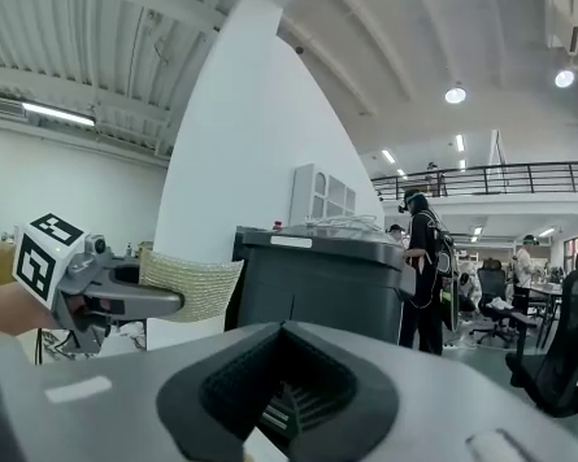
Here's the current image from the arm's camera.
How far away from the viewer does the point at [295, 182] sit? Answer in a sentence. I'd say 6.4 feet.
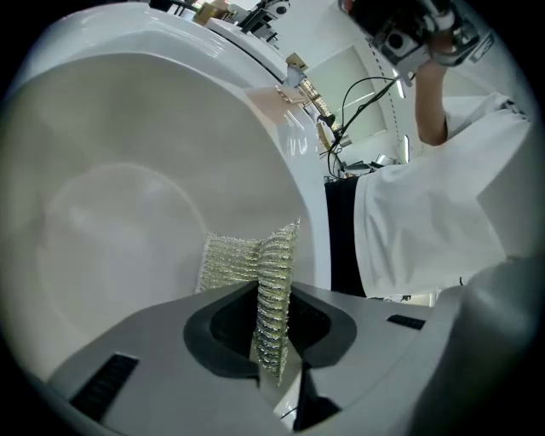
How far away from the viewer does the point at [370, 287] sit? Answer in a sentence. I'd say 0.8 feet.
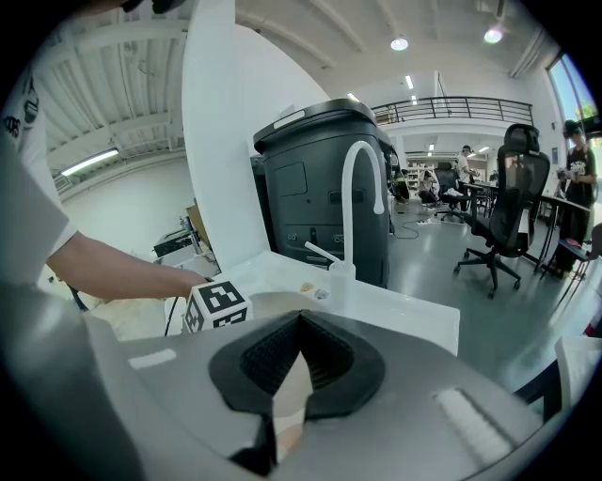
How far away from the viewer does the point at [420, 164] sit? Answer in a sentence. I'd say 12.1 feet.
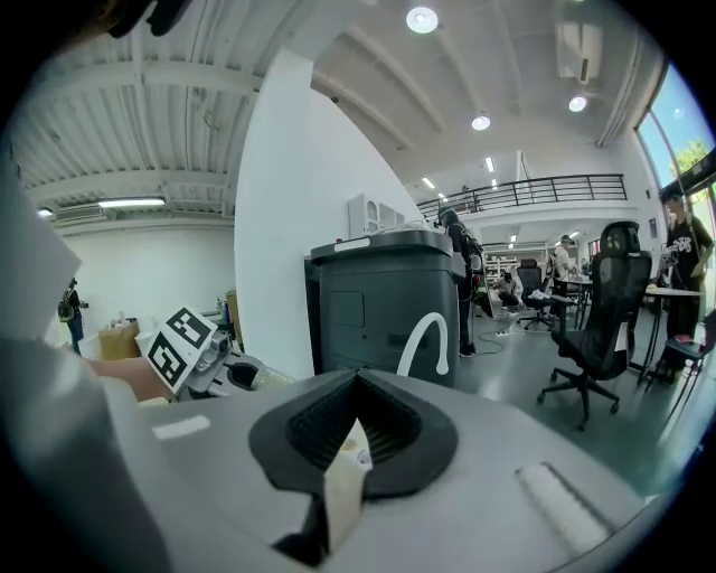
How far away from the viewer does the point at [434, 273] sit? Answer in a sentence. I'd say 1.4 feet.
